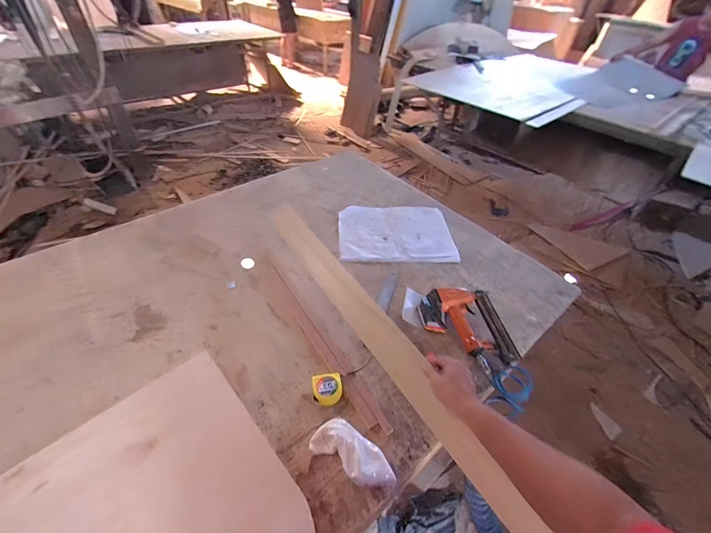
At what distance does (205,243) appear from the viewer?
3.475ft

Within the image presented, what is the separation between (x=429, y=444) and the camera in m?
0.662

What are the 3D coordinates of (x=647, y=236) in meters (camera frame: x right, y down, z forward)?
(1.924, -0.198, 2.072)

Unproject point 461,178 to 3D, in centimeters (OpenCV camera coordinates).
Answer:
(86.2, -71.2, 254.5)

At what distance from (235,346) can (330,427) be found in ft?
1.083

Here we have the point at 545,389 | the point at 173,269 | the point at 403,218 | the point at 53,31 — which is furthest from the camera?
the point at 53,31

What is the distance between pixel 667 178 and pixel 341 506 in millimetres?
2754

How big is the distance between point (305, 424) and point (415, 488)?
809 millimetres

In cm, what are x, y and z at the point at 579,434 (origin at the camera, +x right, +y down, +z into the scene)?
(105.4, 78.9, 147.5)

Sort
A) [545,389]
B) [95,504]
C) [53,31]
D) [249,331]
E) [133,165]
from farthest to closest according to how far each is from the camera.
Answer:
[133,165] → [53,31] → [545,389] → [249,331] → [95,504]

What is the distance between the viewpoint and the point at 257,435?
63.5 cm

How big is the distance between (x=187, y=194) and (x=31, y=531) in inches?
91.61

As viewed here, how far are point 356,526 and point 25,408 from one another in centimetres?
73.6

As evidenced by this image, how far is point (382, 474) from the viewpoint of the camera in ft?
1.983

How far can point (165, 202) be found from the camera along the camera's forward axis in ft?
7.794

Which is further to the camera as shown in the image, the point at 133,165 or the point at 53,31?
the point at 133,165

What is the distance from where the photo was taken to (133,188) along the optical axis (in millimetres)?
2365

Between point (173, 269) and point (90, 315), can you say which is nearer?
point (90, 315)

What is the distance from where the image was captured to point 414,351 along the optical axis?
2.208 feet

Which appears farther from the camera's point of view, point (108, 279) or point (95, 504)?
point (108, 279)

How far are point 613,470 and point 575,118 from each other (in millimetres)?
2073

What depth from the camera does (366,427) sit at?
0.671m

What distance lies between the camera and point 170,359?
77.3 centimetres
